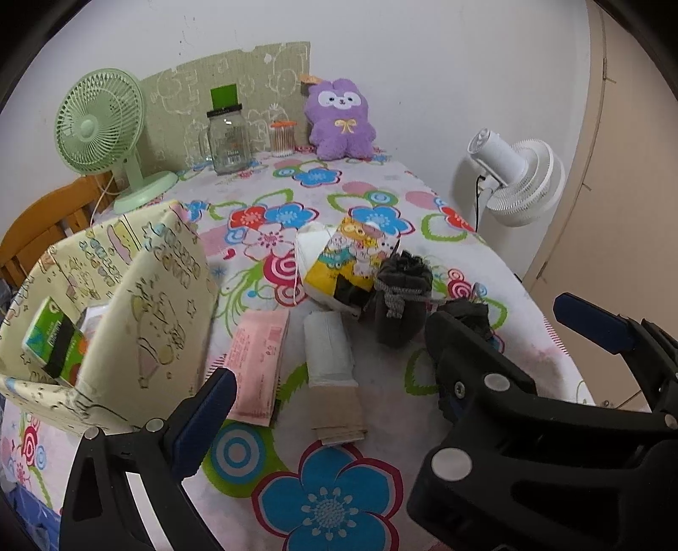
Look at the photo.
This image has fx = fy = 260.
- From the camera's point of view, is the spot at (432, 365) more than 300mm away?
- no
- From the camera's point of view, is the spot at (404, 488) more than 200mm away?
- no
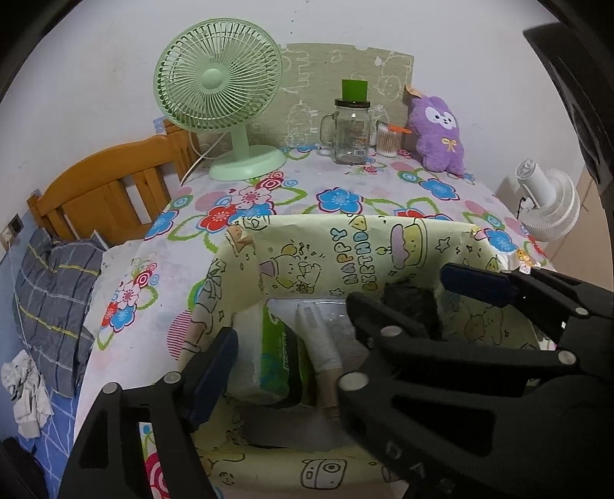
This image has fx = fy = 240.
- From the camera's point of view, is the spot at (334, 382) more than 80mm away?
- yes
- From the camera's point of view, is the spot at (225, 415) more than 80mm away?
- yes
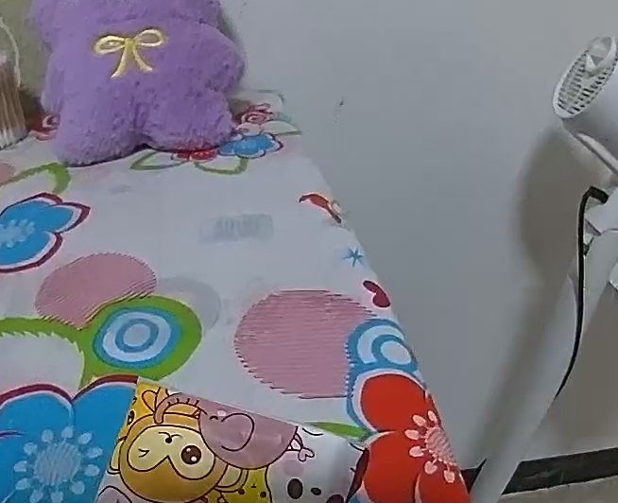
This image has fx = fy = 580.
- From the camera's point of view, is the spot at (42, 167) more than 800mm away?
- no
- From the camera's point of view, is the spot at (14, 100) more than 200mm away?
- yes
